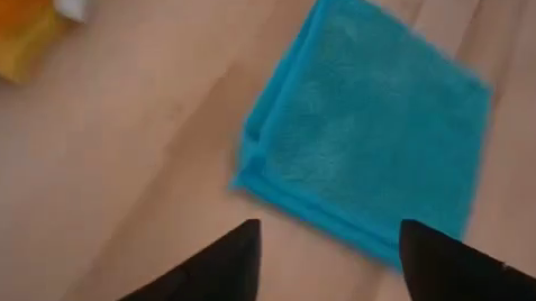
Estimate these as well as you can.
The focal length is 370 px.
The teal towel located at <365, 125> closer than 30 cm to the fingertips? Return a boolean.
True
